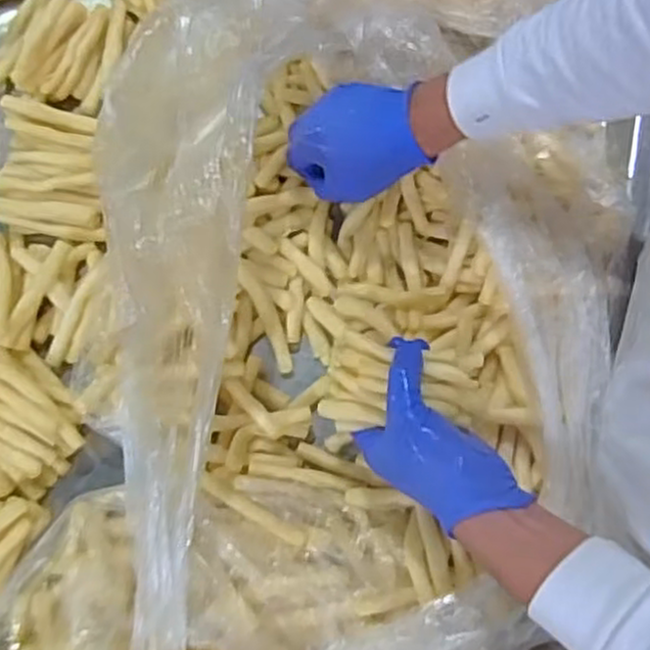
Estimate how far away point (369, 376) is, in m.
0.52
